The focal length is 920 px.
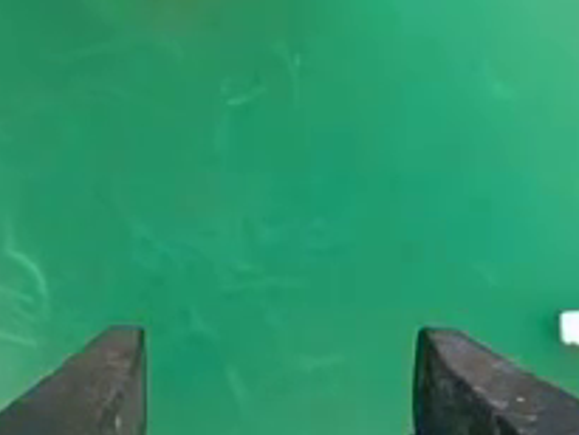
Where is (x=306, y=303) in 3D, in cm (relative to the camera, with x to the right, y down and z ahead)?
(0.5, 3.1, 33.4)

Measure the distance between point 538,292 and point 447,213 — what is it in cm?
4.5

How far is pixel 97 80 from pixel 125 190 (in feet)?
0.137

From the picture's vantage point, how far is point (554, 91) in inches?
14.17

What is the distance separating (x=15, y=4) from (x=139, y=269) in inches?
4.23

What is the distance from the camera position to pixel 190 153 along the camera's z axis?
0.334m

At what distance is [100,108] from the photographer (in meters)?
0.330

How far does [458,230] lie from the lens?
34.7 centimetres

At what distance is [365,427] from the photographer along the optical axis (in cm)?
33.2

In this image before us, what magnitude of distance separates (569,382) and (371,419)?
0.076 metres

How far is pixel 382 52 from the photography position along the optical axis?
1.150ft

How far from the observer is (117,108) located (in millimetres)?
331

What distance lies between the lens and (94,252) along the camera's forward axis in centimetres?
32.3

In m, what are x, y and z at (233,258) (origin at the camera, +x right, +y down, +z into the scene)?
(-0.021, 0.015, 0.331)

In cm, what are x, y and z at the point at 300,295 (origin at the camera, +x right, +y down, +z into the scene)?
(0.3, 2.8, 33.4)

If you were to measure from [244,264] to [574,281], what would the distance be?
124mm

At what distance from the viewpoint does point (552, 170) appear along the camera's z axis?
35.6 cm

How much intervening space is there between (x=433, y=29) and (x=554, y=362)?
5.21 inches
